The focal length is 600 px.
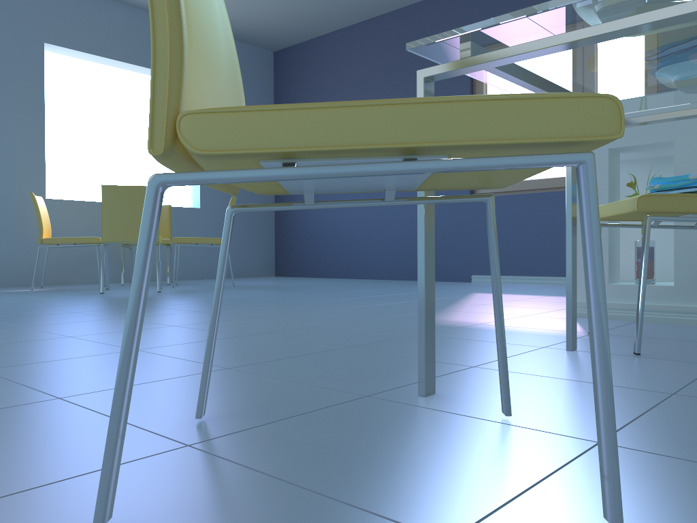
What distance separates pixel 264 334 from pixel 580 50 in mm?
1198

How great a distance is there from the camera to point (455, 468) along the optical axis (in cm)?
68

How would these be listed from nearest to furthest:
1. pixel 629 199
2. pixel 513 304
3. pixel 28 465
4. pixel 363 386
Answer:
pixel 28 465 → pixel 363 386 → pixel 629 199 → pixel 513 304

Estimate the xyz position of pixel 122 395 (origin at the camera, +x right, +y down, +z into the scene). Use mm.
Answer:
(-196, 116, 526)

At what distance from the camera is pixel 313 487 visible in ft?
2.06

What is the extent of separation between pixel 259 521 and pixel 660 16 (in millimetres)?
761

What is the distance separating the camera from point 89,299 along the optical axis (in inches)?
131

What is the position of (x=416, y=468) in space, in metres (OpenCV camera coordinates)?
(0.08, 0.23, 0.68)

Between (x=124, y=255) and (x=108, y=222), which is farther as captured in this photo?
(x=124, y=255)

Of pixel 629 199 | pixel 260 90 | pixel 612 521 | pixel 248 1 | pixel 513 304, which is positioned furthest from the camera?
pixel 260 90

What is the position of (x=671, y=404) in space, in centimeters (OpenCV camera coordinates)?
(51, 23, 96)

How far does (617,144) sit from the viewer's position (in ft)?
7.12

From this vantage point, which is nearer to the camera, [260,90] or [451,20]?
[451,20]

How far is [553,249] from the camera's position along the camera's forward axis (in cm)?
460

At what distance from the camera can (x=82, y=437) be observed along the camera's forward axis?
2.64 feet

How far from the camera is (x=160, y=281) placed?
13.1 ft

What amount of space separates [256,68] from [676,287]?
5422 mm

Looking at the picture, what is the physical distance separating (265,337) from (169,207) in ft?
12.9

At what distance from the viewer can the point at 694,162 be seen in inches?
79.0

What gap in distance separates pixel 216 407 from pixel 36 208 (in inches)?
155

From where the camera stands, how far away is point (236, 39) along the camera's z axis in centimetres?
631

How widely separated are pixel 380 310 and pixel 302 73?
443 cm

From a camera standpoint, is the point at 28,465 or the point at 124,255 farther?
the point at 124,255
